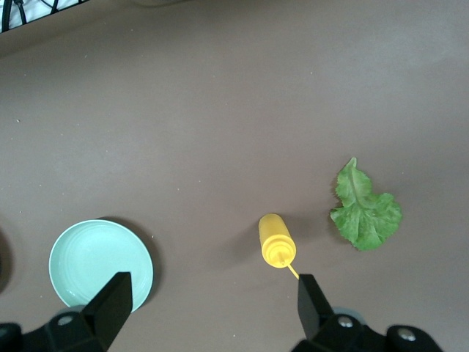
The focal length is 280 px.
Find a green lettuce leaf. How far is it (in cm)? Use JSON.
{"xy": [364, 209], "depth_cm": 51.2}
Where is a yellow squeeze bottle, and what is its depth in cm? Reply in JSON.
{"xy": [277, 240], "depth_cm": 39.3}
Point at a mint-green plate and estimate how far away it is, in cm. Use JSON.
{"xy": [100, 263], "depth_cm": 54.5}
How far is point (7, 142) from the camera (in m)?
0.53
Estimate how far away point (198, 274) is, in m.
0.55
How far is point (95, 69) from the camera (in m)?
0.51
